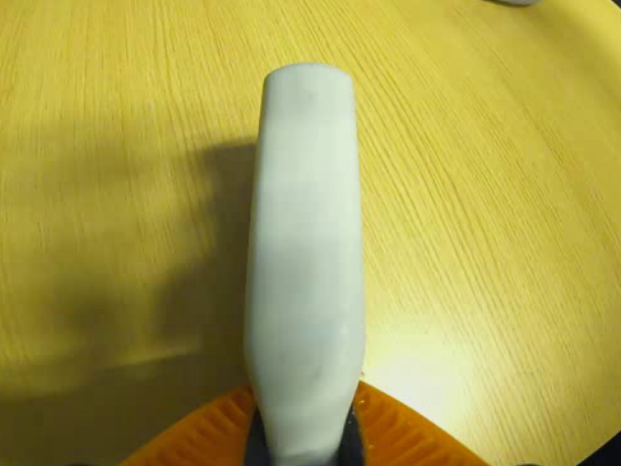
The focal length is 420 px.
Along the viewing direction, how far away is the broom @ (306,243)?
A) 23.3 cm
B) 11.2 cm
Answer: B
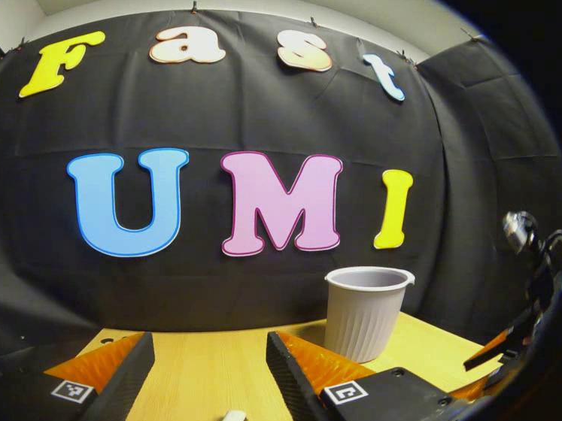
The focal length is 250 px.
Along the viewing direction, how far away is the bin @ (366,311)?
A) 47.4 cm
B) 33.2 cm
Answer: A
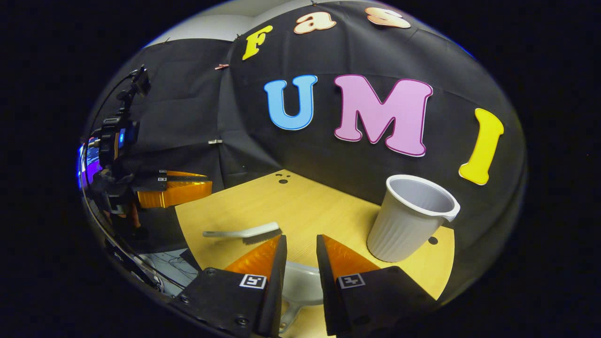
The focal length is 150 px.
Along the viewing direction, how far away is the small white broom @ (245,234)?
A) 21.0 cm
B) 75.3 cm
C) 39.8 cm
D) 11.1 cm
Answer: C
